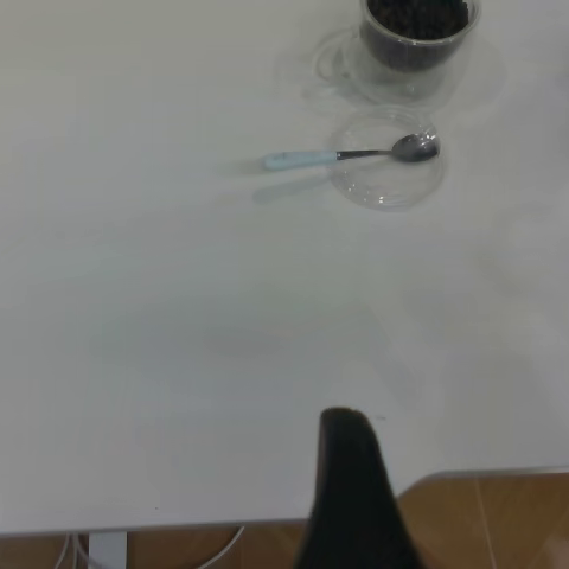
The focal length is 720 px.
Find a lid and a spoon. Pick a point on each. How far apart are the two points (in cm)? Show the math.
Lid: at (378, 183), depth ~ 54.4 cm
Spoon: at (421, 147), depth ~ 55.1 cm
Gap across the image ~ 4.3 cm
Depth gap = 55.1 - 54.4 = 0.7 cm
Total distance = sqrt(gap across the image**2 + depth gap**2) = sqrt(4.3**2 + 0.7**2) = 4.4 cm
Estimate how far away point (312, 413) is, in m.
0.469
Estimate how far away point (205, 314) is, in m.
0.500
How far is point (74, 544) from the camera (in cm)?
111.7
